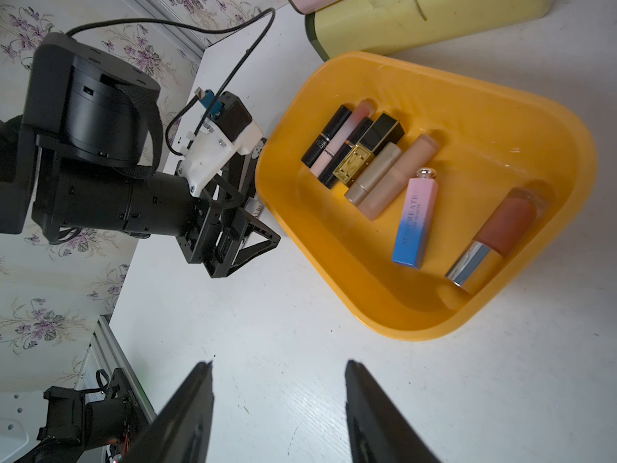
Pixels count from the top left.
- Which way, and how far, should the hand shift sideways to be centered on the lipstick at <342, 114> (cm)? Roughly is fine.
- right 8cm
- What advance is still needed to bring the fingertips level with the lipstick at <342, 114> (cm)? Roughly is fine.
- around 26cm
- vertical distance from gripper axis to the lipstick at <342, 114> (end-effector frame) (cm)? Roughly is fine.
- up 6cm
